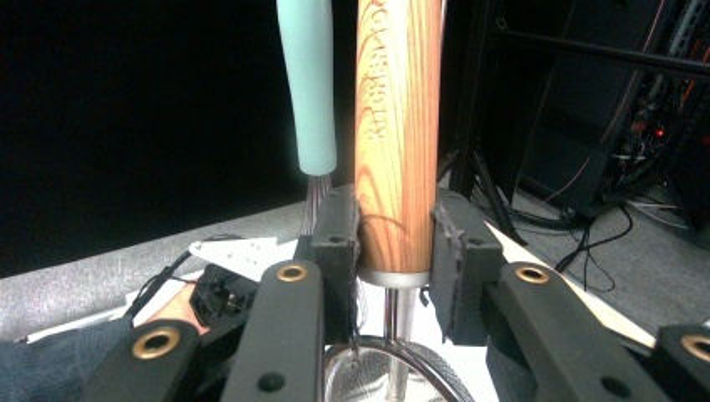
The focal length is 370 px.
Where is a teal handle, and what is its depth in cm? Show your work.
Pixel: (308, 84)
Opposite edges: (289, 88), (332, 87)
Apparent size = √((332 − 289)² + (88 − 87)²) = 43 px
Real size ≈ 2.2 cm
Depth = focal length × real size ÷ apparent size = 370 × 2.2 ÷ 43 = 18.9 cm
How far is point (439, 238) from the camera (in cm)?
9.1
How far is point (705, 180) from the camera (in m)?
1.383
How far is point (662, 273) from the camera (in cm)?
134.6
